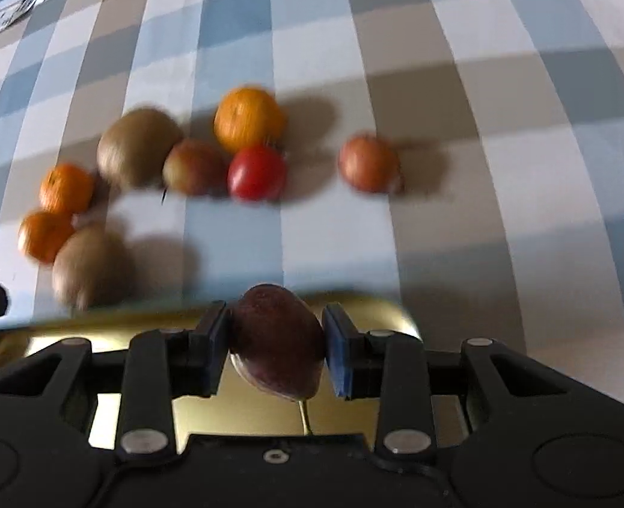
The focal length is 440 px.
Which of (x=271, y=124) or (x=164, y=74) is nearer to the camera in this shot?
(x=271, y=124)

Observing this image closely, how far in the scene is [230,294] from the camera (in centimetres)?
26.2

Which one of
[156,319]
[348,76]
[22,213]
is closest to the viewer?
[156,319]

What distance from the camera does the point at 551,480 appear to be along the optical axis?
0.159ft

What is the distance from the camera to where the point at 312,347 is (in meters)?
0.13

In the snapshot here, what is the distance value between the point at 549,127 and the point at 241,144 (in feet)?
0.65

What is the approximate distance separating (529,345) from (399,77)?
19.1cm

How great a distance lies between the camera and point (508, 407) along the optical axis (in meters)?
0.07

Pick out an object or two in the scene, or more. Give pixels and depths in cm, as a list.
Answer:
- dark plum (276,342): 12.8 cm
- gold tray (388,315): 22.1 cm

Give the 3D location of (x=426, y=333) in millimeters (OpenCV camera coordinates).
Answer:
(61, 43, 233)

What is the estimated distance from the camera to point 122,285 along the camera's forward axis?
0.822ft

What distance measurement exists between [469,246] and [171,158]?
184mm

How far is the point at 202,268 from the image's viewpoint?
27.1 centimetres

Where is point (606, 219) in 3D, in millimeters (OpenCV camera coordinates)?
(178, -15, 227)

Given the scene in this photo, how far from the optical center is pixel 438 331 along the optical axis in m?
0.23

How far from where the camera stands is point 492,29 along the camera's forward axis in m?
0.28

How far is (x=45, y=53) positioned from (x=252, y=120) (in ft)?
1.04

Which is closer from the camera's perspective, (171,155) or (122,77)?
(171,155)
